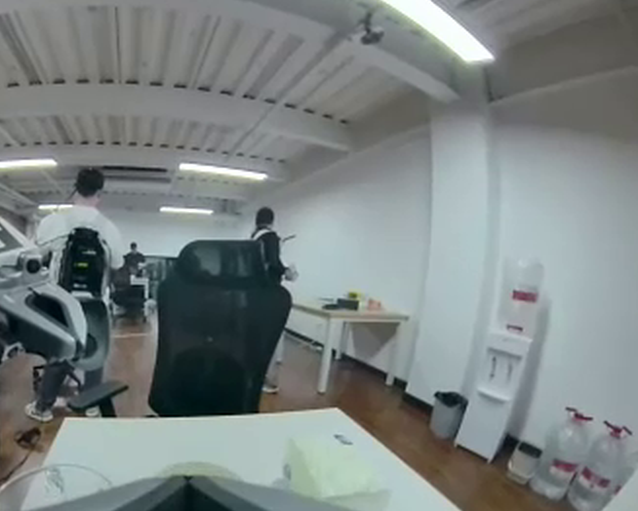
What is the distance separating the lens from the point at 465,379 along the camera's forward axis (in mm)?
2228

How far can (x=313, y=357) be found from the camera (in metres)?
3.490

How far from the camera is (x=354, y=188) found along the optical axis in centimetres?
378.2

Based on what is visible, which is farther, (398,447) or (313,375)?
(313,375)

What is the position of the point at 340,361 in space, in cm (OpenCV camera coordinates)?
(30.4, 122.9, 348.8)

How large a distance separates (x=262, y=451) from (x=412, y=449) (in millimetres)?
1782

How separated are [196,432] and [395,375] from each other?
2.863 meters

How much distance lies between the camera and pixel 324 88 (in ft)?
9.890

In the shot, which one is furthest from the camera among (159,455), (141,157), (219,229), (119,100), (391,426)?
(219,229)

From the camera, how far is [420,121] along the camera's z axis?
10.001 ft

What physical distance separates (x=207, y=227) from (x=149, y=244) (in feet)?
3.433

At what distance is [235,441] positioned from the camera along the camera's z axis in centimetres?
43.5

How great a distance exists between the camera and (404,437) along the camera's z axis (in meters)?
1.917

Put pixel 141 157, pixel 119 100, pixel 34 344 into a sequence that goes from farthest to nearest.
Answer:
pixel 141 157, pixel 119 100, pixel 34 344

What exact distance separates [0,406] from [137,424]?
1997mm

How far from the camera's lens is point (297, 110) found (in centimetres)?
339.4

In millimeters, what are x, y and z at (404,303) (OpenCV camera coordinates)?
(850, 440, 3046)

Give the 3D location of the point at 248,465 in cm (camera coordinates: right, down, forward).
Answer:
(-8.6, 32.3, 37.8)

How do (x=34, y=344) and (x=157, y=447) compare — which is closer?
(x=34, y=344)

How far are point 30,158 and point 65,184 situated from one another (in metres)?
1.421

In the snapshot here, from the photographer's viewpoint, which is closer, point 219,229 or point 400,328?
point 400,328

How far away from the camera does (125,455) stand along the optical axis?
0.311 meters

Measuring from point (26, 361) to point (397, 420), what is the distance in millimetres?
3511
